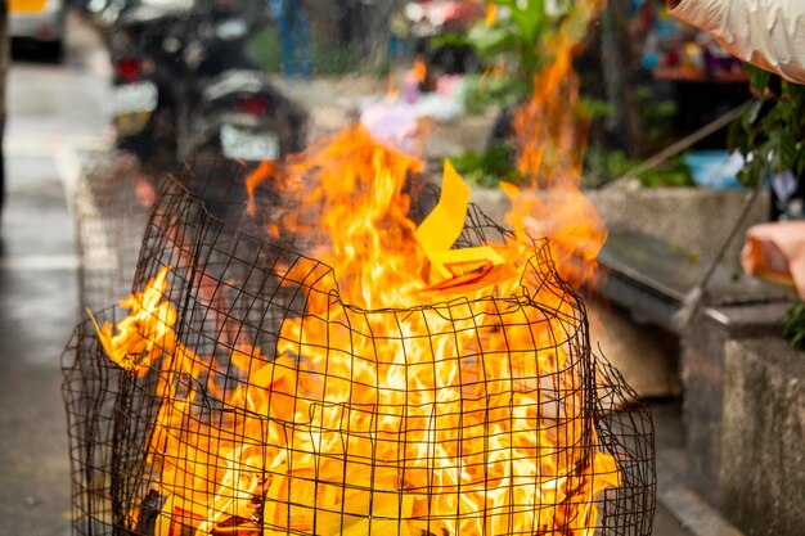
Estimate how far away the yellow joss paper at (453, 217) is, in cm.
312.1
